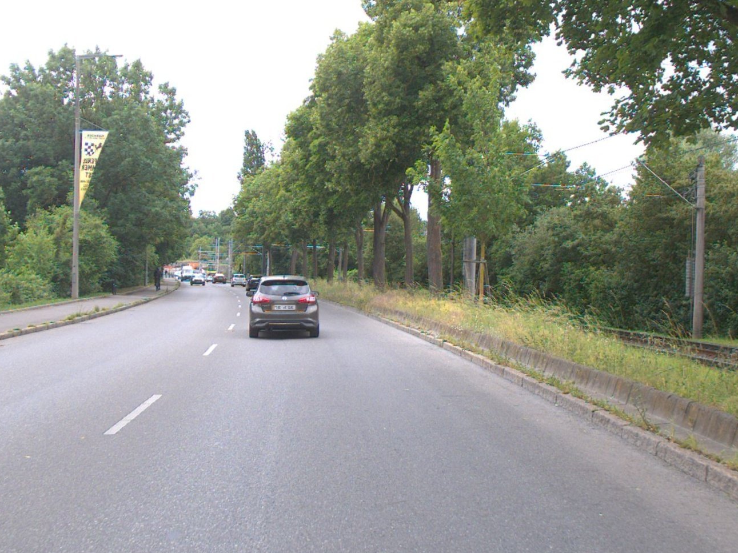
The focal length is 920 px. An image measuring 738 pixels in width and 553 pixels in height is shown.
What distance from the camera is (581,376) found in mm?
12192

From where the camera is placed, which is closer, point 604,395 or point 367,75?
point 604,395

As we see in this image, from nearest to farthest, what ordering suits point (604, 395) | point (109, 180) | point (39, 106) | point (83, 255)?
point (604, 395)
point (83, 255)
point (39, 106)
point (109, 180)

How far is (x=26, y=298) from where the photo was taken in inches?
1458

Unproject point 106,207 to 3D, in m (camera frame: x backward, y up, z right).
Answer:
(-64.65, 4.67, -18.53)

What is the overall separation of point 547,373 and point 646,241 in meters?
35.5

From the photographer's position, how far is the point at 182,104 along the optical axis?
65.8m

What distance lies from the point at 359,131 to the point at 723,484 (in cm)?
3068

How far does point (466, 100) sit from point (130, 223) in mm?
36712

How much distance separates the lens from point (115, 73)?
2522 inches

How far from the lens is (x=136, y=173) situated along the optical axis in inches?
2450

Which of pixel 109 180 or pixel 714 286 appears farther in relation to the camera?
pixel 109 180

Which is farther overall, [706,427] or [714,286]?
[714,286]

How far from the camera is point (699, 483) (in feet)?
23.1

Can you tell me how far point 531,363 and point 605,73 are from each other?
16.2 feet

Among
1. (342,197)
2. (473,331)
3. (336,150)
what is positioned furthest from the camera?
(342,197)

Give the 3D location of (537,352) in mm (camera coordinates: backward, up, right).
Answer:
(-14520, -1134, 2644)

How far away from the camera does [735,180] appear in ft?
132

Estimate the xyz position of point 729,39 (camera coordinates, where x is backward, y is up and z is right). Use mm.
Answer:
(-13655, 3315, 5296)

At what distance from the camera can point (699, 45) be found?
14023 millimetres

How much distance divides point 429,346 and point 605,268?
33602 mm

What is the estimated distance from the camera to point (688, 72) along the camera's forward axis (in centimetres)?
1350

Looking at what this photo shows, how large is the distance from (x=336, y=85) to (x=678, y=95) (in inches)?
1016
